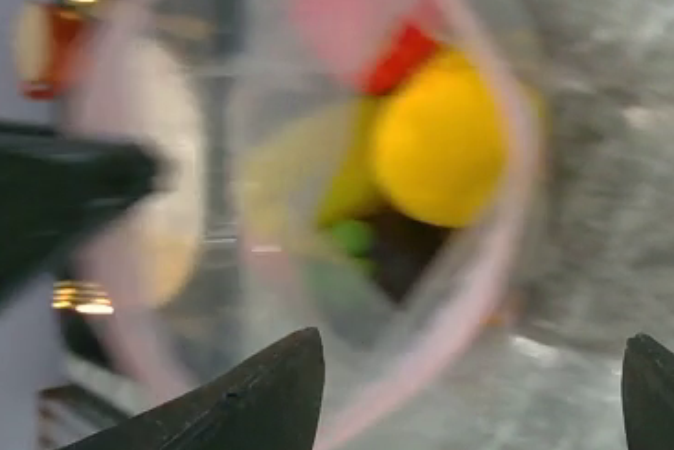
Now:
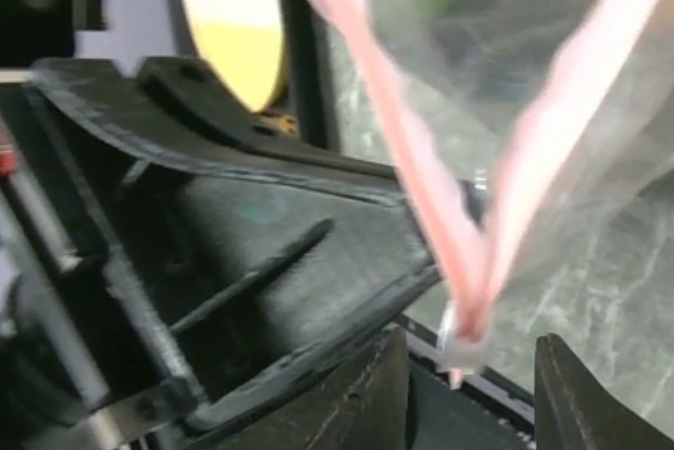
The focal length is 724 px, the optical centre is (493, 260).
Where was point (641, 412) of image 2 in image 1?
out of view
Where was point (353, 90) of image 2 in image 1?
[262, 310]
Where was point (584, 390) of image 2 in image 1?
on the gripper
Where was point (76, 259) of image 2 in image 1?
out of view
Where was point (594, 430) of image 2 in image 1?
on the gripper
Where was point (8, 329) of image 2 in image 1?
out of view
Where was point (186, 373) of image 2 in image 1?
out of view
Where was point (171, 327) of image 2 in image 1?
out of view
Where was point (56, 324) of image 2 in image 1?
out of view
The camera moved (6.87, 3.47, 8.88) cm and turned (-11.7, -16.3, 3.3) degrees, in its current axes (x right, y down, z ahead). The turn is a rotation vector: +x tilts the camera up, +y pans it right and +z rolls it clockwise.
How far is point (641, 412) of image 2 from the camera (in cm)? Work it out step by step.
Match in image 1: out of view, so can't triangulate
Estimated depth ≈ 29.4 cm
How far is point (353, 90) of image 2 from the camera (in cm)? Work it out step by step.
Match in image 1: (262, 310)
Lens distortion: small
With the camera's turn undone = (262, 310) rotated by (11.7, 16.3, -3.3) degrees = (474, 169)
Parallax in x = 474 − 353 = 121 px
Pixels from centre = 474 − 493 = -19 px
Depth = (focal length × move right − pixels from centre × move ahead) / parallax = (724 × 6.87 − (-19) × 8.88) / 121 = (4973.88 − (-168.72)) / 121 = 5142.6 / 121 = 42.5 cm
